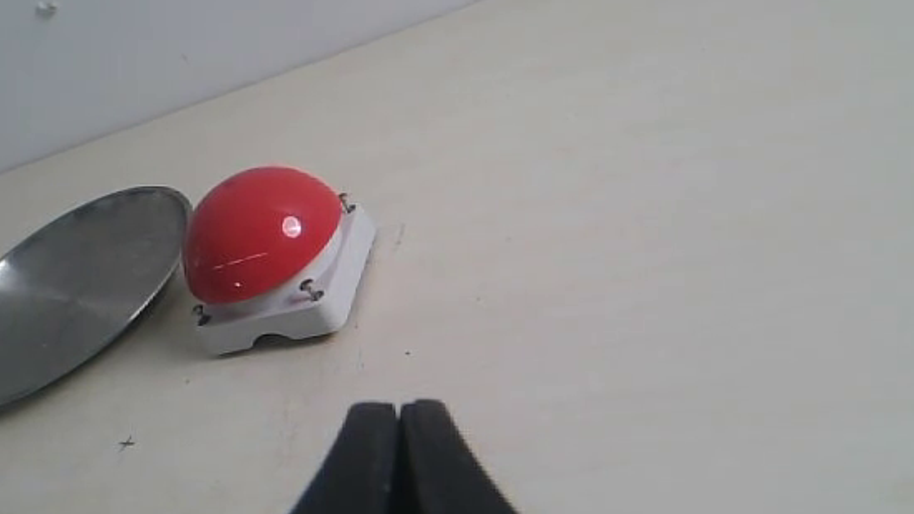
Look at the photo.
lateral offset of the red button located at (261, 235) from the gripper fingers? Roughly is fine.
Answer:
6 centimetres left
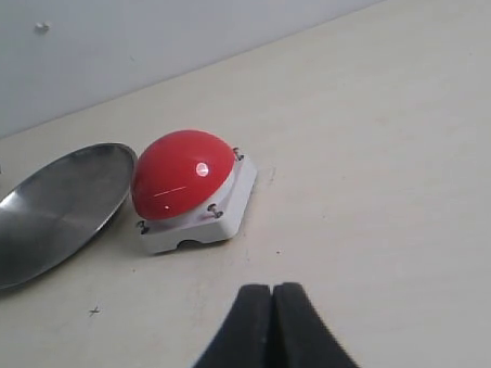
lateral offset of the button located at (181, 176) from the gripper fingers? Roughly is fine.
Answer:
6 centimetres left
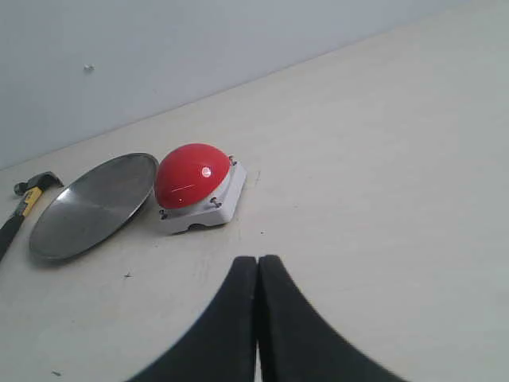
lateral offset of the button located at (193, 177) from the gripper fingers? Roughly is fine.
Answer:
6 centimetres left
